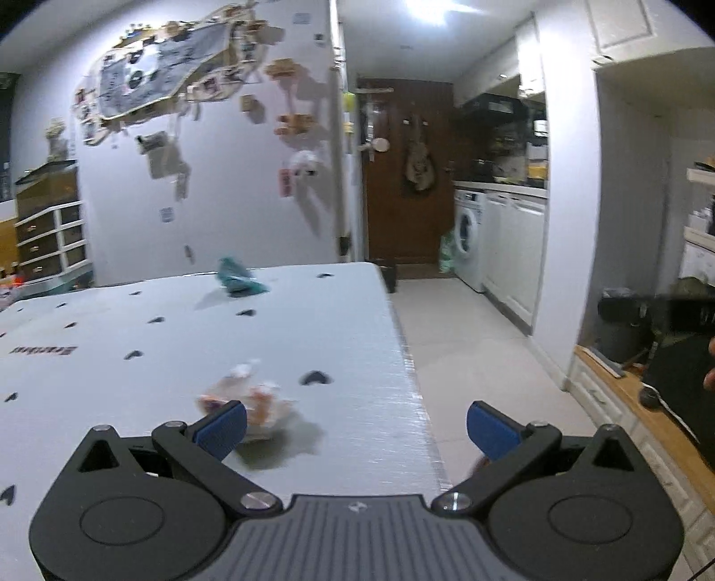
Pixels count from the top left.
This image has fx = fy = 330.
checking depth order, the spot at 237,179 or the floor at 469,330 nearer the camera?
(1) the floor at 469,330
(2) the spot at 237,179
(2)
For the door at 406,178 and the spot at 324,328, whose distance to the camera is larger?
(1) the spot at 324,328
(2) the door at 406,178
(2)
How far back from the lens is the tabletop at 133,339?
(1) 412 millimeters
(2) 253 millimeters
(1)
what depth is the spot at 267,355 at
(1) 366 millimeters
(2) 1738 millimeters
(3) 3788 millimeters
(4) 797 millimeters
(1)
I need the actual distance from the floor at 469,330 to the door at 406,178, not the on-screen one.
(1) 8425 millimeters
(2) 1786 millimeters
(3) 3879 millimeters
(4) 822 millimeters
(2)
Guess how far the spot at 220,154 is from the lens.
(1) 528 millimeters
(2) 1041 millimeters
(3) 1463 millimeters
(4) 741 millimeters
(2)
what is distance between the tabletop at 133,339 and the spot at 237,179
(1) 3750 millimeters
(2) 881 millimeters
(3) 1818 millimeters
(2)
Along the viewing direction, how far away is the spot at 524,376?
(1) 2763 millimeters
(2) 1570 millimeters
(2)
